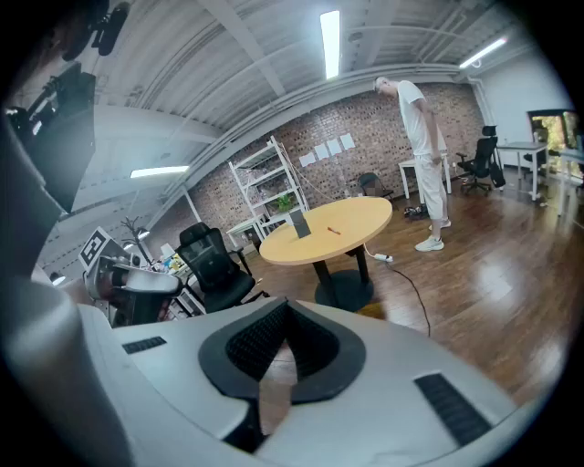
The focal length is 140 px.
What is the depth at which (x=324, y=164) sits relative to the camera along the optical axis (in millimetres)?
2496

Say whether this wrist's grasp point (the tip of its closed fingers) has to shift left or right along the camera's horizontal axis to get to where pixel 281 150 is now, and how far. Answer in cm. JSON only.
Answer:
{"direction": "left", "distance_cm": 14.7}

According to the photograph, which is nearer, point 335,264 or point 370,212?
point 370,212

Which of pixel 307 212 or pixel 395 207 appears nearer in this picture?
pixel 307 212

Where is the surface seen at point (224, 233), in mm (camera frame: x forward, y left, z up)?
(3658, 1804, -10)

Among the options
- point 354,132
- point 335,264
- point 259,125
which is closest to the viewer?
point 335,264

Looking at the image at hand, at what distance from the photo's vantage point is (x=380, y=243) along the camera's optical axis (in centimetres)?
150.7

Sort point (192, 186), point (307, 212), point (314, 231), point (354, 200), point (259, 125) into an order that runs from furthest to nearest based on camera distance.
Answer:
point (192, 186), point (259, 125), point (307, 212), point (354, 200), point (314, 231)

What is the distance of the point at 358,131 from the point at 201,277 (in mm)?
3365

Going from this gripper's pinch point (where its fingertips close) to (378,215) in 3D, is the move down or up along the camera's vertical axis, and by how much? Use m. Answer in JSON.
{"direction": "up", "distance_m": 0.142}

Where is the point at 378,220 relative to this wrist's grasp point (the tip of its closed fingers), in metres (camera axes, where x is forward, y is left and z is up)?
(0.494, -0.438, 0.113)

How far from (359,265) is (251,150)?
9.807 feet

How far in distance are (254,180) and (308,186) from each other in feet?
3.58

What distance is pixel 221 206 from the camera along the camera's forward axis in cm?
337.5

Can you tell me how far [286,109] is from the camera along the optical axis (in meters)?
2.21

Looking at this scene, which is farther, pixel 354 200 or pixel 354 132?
pixel 354 132

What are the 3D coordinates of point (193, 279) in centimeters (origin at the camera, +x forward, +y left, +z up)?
(252.4, 203.9, -100.3)

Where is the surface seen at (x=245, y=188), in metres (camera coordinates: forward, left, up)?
(2.466, 0.836, 0.836)

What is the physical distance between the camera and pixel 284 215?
2.62 metres

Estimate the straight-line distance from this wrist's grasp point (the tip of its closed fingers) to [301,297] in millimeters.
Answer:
1363

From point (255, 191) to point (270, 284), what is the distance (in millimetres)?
2084

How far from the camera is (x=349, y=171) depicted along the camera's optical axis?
7.994 ft

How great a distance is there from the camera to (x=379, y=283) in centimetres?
104.6

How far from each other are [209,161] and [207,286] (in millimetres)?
3109

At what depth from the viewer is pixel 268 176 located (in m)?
2.40

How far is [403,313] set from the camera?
71.0 centimetres

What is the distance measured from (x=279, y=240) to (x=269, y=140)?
2555 millimetres
